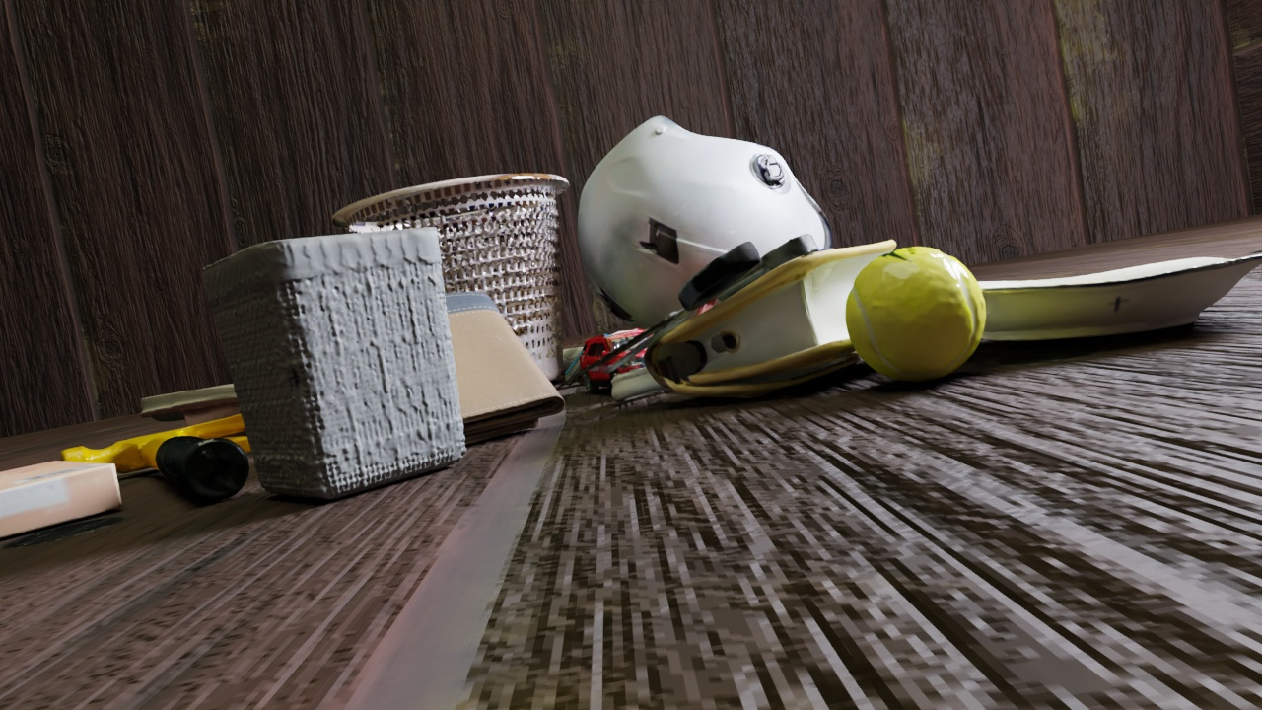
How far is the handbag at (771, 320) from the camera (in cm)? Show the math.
Opposite edges: (614, 399), (894, 241)
Actual span parallel to the image plane ≈ 19.9 cm
Span in the image = √((894 − 614)² + (399 − 241)²) = 322 px
Focal length ≈ 900 px
Depth = focal length × actual span / span in the image = 900 × 19.9 / 322 = 55.6 cm
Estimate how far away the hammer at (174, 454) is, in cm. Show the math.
Opposite edges: (62, 459), (244, 422)
Actual span parallel to the image plane ≈ 11.9 cm
Span in the image = √((244 − 62)² + (459 − 422)²) = 186 px
Depth = focal length × actual span / span in the image = 900 × 11.9 / 186 = 57.6 cm
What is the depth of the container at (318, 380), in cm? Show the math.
Opposite edges: (318, 236), (352, 495)
Actual span parallel to the image plane ≈ 12.6 cm
Span in the image = √((352 − 318)² + (495 − 236)²) = 261 px
Depth = focal length × actual span / span in the image = 900 × 12.6 / 261 = 43.4 cm
